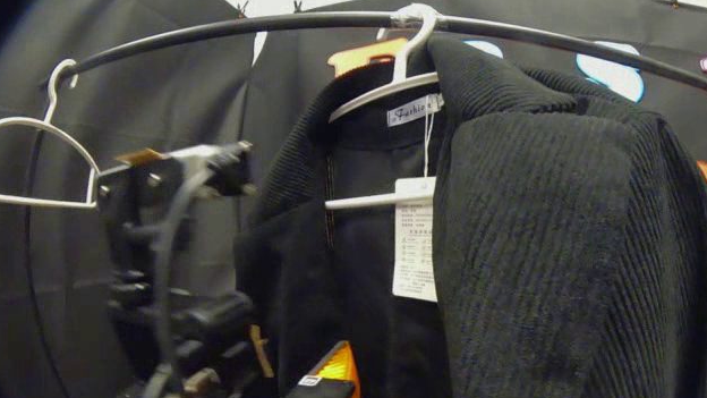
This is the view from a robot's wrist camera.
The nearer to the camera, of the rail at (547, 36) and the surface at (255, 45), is the rail at (547, 36).
